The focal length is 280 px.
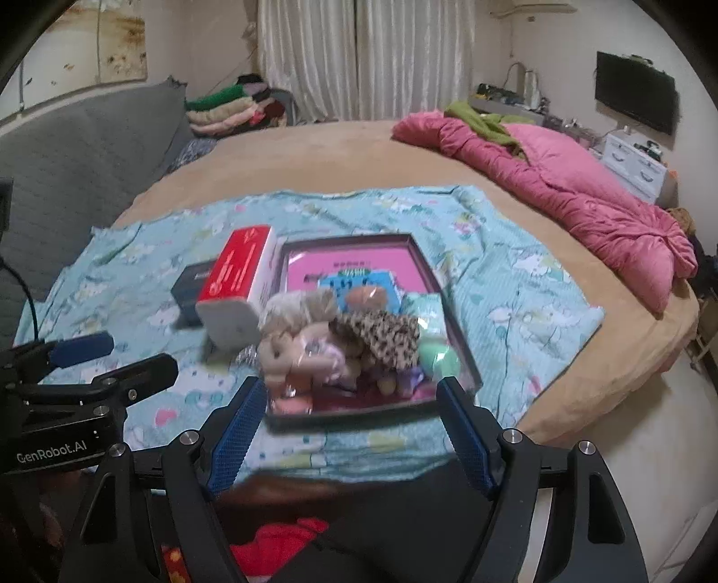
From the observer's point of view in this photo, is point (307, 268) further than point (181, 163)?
No

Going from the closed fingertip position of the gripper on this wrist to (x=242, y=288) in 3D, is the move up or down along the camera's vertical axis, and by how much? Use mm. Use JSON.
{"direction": "up", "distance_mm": 58}

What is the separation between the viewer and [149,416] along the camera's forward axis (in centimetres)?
26.1

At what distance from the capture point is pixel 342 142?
3.571ft

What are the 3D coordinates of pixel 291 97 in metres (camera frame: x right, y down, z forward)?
(-0.607, -2.025, 2.058)

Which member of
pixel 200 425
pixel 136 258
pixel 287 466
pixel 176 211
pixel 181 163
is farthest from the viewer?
pixel 181 163

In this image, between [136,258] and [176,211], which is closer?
[136,258]

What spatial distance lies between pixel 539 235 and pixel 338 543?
692 millimetres

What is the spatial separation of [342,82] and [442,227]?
102.33 inches

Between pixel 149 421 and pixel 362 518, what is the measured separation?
0.28 m

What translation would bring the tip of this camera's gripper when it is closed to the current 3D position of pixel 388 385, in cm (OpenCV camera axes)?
(3.3, 4.1, 13.7)

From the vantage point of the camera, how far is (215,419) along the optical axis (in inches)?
3.31

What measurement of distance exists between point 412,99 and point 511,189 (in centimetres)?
245.4

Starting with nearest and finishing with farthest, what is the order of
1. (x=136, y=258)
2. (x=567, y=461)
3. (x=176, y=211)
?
(x=567, y=461) < (x=136, y=258) < (x=176, y=211)

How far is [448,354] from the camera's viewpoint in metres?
0.28

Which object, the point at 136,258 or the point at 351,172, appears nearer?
the point at 136,258

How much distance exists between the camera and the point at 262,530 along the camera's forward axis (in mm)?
276

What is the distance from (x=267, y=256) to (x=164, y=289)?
0.25 metres

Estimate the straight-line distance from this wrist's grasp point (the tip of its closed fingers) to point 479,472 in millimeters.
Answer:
73

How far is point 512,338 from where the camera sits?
335 millimetres

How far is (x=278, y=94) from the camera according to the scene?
1.98m

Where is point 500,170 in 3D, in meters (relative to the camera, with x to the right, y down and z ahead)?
(0.463, -0.434, 0.712)

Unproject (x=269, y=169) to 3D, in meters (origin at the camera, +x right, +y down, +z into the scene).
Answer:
(-0.293, -0.480, 0.851)

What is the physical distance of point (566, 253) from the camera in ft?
1.58

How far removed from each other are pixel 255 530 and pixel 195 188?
99.3cm

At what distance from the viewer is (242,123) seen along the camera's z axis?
4.938 feet

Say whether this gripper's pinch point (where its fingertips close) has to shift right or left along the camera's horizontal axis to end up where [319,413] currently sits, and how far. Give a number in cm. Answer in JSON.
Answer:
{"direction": "left", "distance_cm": 3.4}
